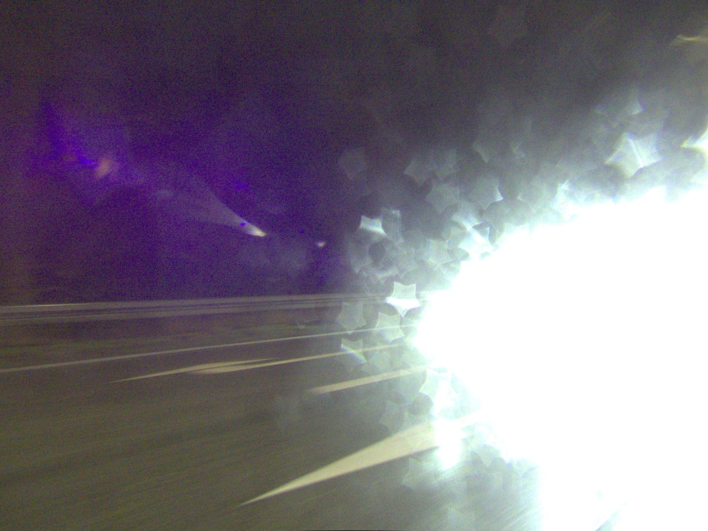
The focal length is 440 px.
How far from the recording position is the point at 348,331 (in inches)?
390

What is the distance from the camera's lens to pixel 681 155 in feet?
140

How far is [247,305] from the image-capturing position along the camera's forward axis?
29.2 ft

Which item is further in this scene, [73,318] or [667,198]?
[667,198]

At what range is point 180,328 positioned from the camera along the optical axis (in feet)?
29.6

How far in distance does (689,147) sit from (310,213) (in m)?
42.3

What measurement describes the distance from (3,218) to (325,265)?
31.5 feet

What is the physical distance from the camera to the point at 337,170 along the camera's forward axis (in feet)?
57.8

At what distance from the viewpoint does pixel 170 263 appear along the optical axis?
46.7ft

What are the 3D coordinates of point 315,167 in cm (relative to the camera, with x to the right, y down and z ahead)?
(-147, -359, 1672)

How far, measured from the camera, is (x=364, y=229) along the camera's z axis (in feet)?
61.9

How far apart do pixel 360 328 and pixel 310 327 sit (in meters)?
1.20

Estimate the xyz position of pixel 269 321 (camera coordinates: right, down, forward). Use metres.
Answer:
(-2.06, 1.30, 10.63)

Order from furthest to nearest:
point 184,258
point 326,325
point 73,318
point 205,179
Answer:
point 205,179 → point 184,258 → point 326,325 → point 73,318

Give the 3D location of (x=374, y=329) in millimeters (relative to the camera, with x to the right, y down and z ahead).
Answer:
(488, 1475, 10519)

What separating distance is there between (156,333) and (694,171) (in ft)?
165

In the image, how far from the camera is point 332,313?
11.8 m

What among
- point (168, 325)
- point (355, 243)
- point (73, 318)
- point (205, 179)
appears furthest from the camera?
point (205, 179)

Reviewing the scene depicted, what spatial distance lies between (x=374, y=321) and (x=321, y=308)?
57.9 inches

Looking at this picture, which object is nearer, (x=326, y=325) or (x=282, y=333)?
(x=282, y=333)

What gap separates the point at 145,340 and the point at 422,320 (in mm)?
6851

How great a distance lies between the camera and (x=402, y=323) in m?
11.3

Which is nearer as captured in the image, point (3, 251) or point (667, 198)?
point (3, 251)
